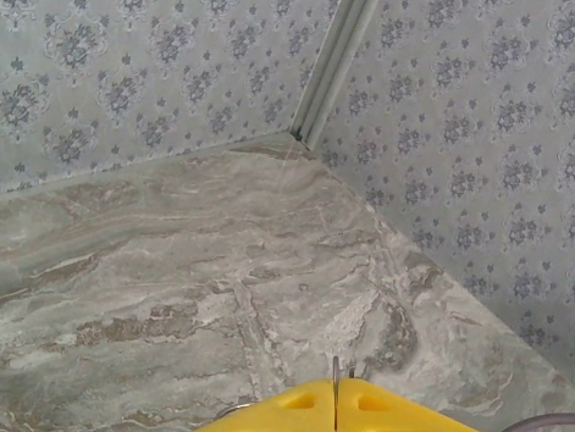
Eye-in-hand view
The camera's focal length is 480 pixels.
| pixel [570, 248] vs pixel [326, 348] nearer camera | pixel [326, 348] |
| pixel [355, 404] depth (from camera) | 7.9 cm |
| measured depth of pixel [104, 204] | 59.9 cm |
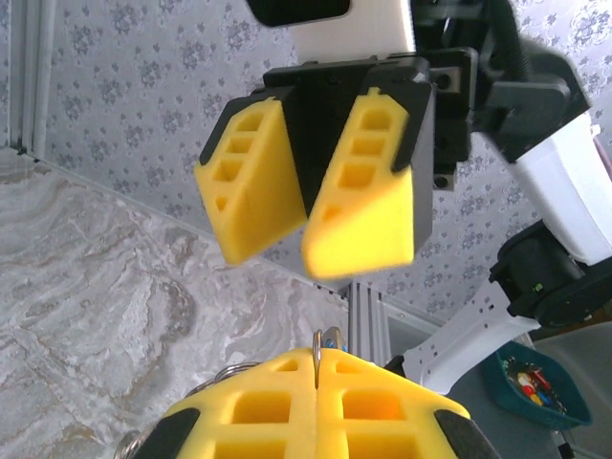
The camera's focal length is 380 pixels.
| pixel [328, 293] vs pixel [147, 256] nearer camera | pixel [147, 256] |
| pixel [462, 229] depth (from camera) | 77.8 cm |
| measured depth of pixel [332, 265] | 11.1 cm |
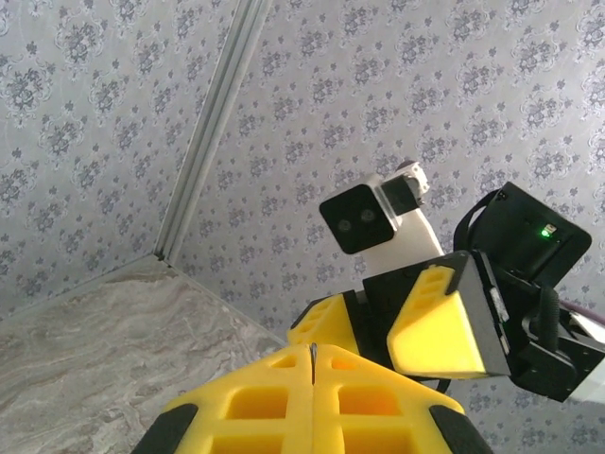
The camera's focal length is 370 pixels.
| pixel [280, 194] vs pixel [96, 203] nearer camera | pixel [96, 203] |
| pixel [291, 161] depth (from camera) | 76.0 cm |
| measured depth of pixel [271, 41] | 71.0 cm |
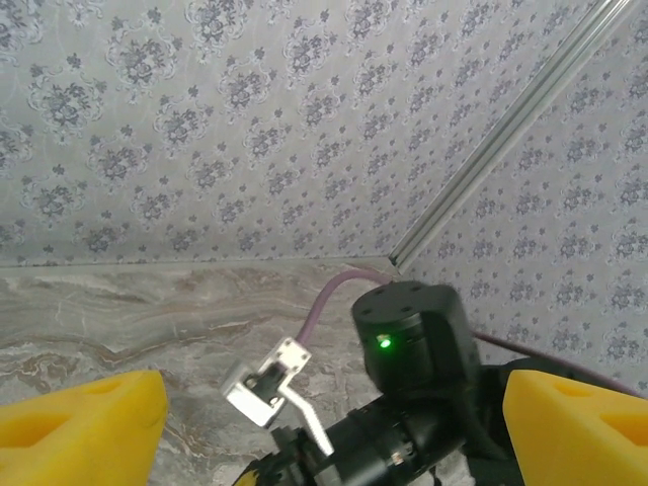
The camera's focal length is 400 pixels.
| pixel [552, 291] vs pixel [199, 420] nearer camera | pixel [199, 420] |
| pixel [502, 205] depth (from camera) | 81.6 cm |
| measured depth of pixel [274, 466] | 24.4 cm |
